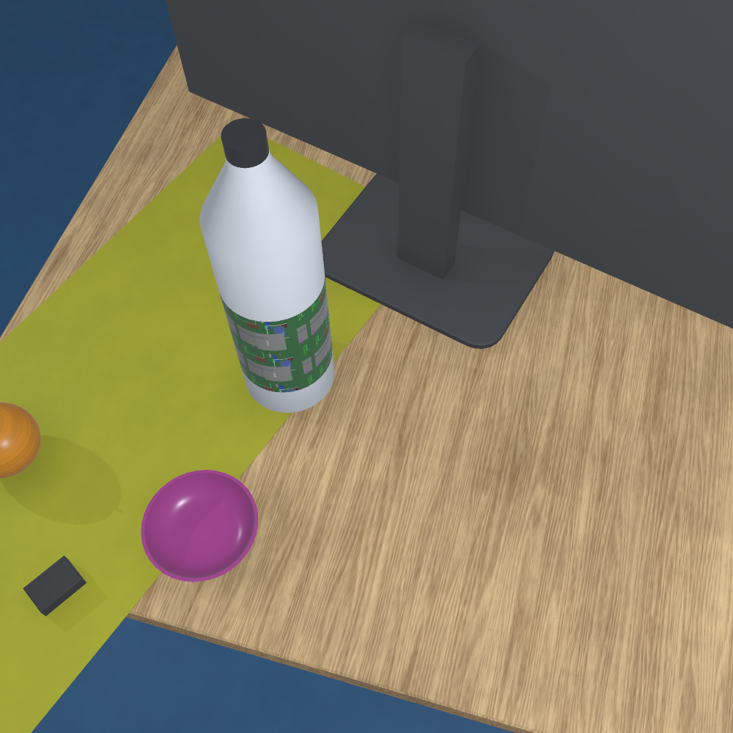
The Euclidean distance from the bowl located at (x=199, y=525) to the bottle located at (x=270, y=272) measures 25.6 cm.
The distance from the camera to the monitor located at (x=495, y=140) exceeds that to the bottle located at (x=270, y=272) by 10.0 cm.
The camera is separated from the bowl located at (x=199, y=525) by 73.0 cm.
